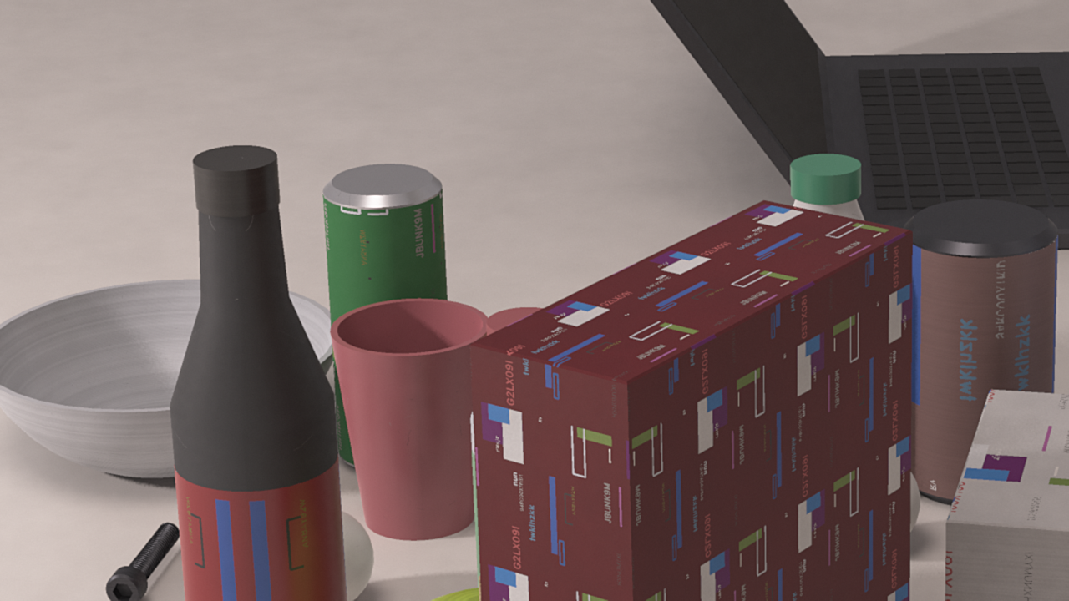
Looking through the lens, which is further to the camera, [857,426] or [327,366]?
[327,366]

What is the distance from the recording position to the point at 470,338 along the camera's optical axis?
4.510 ft

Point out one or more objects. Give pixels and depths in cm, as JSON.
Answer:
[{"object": "bolt", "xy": [142, 566], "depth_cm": 132.3}, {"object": "can", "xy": [975, 325], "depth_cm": 134.2}]

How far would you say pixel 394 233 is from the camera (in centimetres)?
138.5

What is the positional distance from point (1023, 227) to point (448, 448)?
263mm

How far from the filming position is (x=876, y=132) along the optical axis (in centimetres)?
184.1

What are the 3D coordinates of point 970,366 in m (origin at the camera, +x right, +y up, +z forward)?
(0.186, -0.028, 1.349)

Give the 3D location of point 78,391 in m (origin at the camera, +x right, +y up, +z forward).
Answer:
(-0.216, -0.043, 1.501)

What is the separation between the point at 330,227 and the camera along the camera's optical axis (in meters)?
1.398

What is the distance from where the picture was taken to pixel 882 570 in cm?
111.3

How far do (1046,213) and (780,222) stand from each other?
2.077 feet

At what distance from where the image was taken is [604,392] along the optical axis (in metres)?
0.970

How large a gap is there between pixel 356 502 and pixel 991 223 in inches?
12.01

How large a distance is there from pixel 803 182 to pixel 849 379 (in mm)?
285

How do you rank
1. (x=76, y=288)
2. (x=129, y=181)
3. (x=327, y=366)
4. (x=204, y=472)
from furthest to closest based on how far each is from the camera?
(x=129, y=181) → (x=76, y=288) → (x=327, y=366) → (x=204, y=472)

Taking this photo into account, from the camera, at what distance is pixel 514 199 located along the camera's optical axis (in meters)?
1.789

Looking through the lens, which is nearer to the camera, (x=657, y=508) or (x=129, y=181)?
(x=657, y=508)

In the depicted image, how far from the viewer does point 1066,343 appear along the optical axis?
5.099 ft
